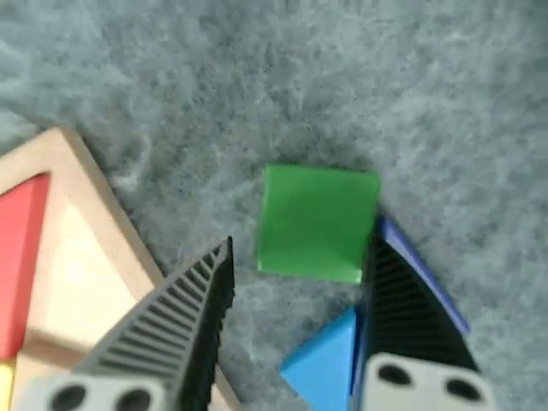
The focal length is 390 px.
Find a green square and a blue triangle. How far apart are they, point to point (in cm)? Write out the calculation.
Green square: pixel (317, 221), depth ~ 11.9 cm
Blue triangle: pixel (327, 369), depth ~ 13.2 cm
Offset across the image ~ 5.1 cm
Depth offset = 13.2 - 11.9 = 1.3 cm
Distance = sqrt(offset across the image**2 + depth offset**2) = sqrt(5.1**2 + 1.3**2) = 5.3 cm
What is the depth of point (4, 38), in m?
0.124
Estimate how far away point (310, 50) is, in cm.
12.0
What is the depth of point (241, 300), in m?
0.137
